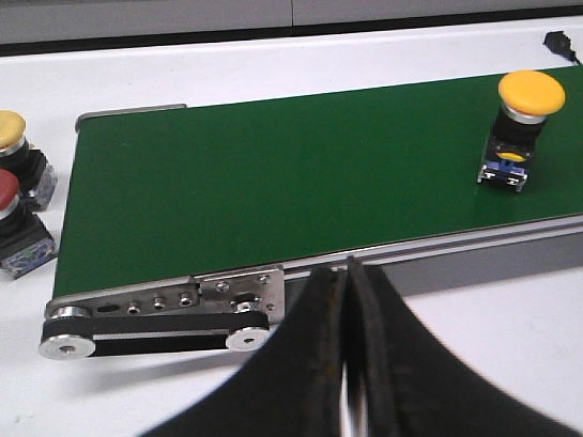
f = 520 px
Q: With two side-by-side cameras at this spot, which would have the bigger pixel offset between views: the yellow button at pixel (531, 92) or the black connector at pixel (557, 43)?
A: the yellow button
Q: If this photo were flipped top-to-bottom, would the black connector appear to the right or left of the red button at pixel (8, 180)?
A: right
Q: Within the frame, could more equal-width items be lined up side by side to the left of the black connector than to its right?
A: yes
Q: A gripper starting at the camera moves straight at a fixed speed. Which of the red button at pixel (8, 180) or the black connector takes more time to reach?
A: the black connector
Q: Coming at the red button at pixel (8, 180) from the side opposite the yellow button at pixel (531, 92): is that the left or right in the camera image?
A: left
